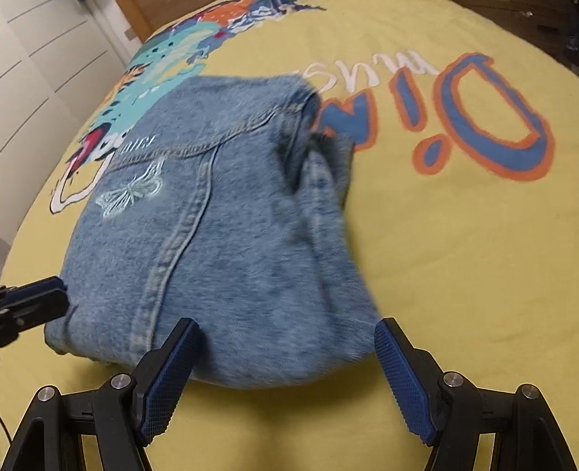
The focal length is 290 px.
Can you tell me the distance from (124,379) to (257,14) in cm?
117.5

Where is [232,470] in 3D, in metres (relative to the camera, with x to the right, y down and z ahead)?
(-0.034, 0.137, 0.124)

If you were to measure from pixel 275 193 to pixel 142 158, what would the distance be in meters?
0.134

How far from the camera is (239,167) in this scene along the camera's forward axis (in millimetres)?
169

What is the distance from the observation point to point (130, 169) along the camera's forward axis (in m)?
0.207

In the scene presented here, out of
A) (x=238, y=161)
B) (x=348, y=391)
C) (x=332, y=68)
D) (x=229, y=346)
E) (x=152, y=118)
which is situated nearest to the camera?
(x=229, y=346)

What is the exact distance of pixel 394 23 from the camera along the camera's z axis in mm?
428

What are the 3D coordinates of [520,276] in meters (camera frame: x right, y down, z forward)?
(0.141, 0.024, 0.132)

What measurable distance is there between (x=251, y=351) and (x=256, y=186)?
0.089 m

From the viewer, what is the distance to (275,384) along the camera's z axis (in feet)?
0.358

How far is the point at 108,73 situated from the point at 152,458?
2.058 m

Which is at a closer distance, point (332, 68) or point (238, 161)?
point (238, 161)

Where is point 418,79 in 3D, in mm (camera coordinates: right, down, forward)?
(152, -186, 278)

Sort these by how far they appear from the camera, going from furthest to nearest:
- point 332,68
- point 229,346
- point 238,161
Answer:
point 332,68 → point 238,161 → point 229,346

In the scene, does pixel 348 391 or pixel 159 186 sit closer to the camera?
pixel 348 391

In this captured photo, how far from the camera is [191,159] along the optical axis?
18.8cm

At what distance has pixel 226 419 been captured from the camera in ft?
0.473

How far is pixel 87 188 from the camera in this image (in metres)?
0.409

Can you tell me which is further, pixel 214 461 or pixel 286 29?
pixel 286 29

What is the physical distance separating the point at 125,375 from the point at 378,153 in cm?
23.1

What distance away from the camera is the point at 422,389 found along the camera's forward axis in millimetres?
68

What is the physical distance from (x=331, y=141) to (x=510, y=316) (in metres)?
0.196

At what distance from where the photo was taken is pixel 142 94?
658 millimetres
